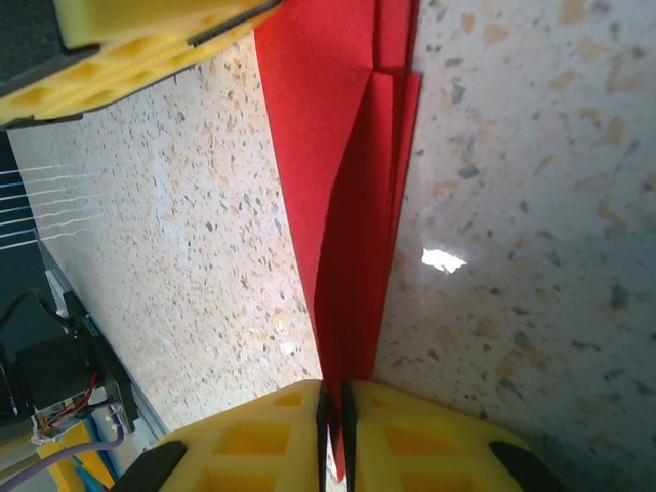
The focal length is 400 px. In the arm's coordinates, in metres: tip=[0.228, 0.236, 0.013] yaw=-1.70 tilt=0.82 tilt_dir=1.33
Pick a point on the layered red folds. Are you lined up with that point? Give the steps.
Layered red folds: pixel (354, 205)
Where the gripper would land if it went straight down: (335, 399)
Error right in the picture: about 0.002 m
Error up in the picture: about 0.046 m
Picture right, in the arm's axes = (cos(yaw), sin(yaw)) = (cos(-1.70), sin(-1.70)) = (-0.129, -0.992)
Picture up, in the arm's axes = (-sin(yaw), cos(yaw)) = (0.992, -0.129)
Move = error right * picture right + error up * picture up = 0.002 * (-0.129, -0.992) + 0.046 * (0.992, -0.129) = (0.045, -0.008) m
New position = tip + move = (0.228, 0.236) + (0.045, -0.008) = (0.273, 0.228) m
Length of the move = sqrt(0.045^2 + (-0.008)^2) = 0.046 m
Lined up (within 0.02 m)? 0.046 >= 0.02, so no
